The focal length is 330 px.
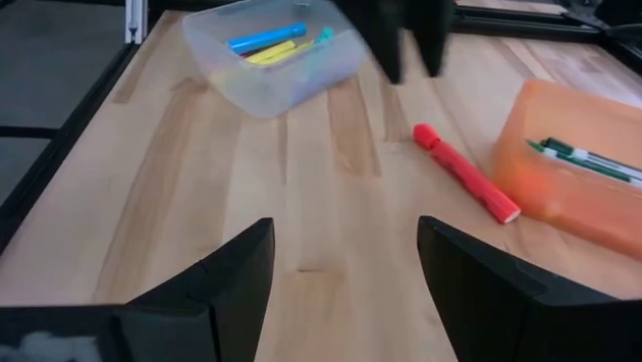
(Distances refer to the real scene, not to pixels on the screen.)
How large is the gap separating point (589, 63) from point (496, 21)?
6.17 inches

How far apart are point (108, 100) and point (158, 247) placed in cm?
19.5

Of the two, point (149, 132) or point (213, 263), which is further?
point (149, 132)

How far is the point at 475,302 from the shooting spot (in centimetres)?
7.6

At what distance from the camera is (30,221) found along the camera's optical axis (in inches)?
9.25

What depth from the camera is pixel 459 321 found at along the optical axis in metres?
0.083

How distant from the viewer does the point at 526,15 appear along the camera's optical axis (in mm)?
581

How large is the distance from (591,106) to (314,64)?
27.1 centimetres

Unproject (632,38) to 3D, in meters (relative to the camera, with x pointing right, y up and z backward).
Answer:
(0.520, 0.238, -0.548)

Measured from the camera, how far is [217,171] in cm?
28.6

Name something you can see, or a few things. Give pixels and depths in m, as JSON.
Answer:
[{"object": "marker", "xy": [466, 175], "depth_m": 0.295}]

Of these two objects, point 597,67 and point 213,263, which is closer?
point 213,263

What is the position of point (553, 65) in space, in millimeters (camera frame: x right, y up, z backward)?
(355, 175, -499)

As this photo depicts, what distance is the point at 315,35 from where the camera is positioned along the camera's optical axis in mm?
433

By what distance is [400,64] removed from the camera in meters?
0.219

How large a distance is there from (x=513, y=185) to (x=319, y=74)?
0.712ft

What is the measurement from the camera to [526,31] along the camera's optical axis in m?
0.555

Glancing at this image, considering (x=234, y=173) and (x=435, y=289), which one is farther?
(x=234, y=173)
